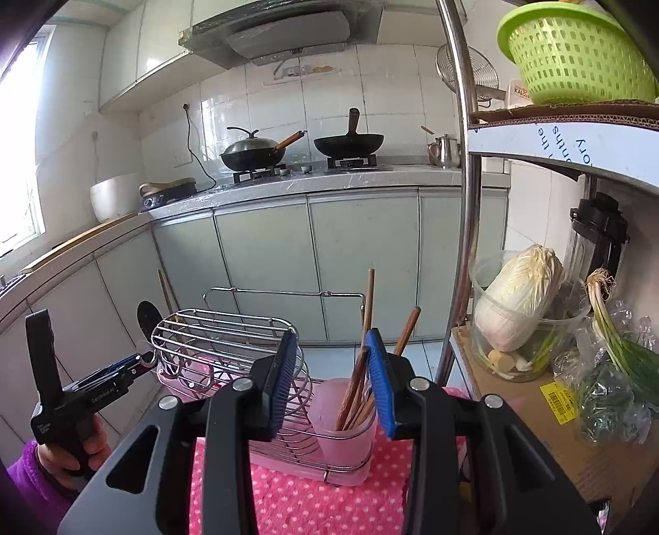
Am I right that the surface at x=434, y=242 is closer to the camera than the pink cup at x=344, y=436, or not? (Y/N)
N

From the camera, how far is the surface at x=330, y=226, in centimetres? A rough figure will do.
92

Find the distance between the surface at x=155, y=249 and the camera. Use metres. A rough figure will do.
1.02

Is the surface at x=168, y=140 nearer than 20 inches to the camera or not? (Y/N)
N

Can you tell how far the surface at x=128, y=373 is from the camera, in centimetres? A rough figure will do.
18

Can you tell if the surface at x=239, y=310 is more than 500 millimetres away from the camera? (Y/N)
Y

